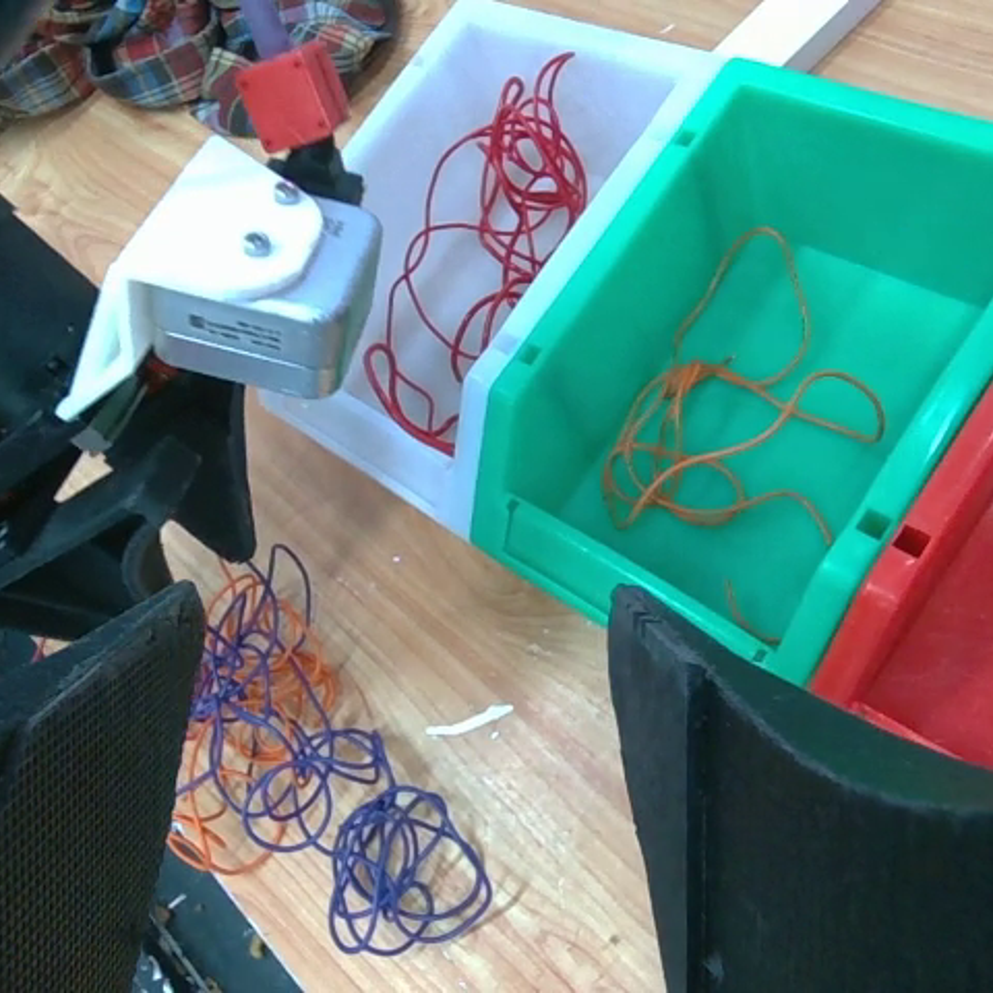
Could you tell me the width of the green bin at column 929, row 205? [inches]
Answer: 4.7 in
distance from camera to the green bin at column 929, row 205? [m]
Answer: 0.279 m
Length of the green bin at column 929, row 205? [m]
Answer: 0.182 m
